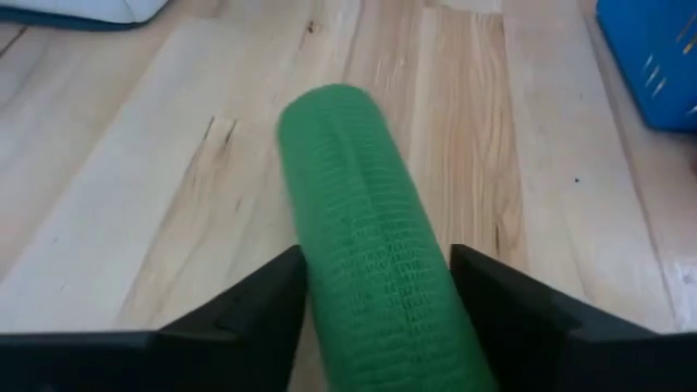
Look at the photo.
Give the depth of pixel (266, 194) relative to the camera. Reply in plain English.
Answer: In this image, the depth of pixel (266, 194) is roughly 13.9 centimetres.
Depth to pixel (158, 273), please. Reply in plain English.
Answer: Measured from the camera, pixel (158, 273) is 12.2 centimetres away.
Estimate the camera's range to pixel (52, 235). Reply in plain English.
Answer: The photo places pixel (52, 235) at a depth of 12.9 centimetres.
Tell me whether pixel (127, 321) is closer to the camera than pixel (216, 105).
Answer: yes
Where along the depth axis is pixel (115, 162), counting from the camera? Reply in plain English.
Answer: From the viewpoint of this photo, pixel (115, 162) is 14.7 centimetres away.
